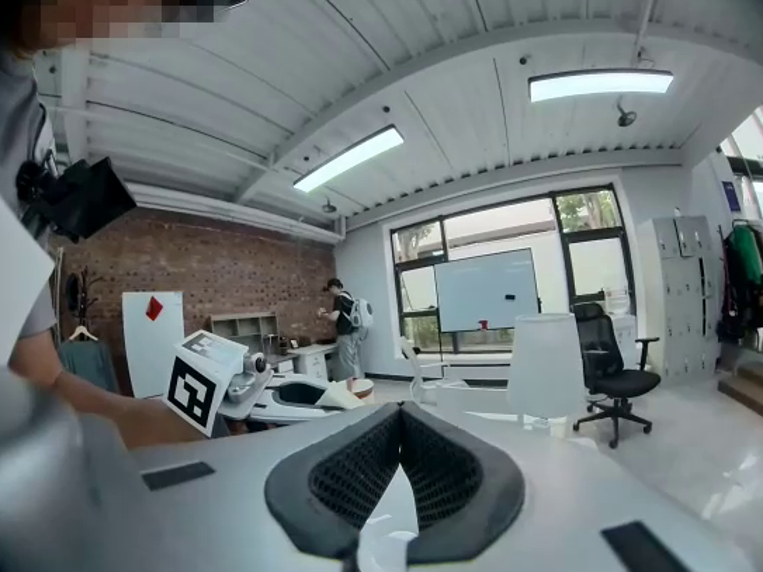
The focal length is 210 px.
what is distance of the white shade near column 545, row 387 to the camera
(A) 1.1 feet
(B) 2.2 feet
A

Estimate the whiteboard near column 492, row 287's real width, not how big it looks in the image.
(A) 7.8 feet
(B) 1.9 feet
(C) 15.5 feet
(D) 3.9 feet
D

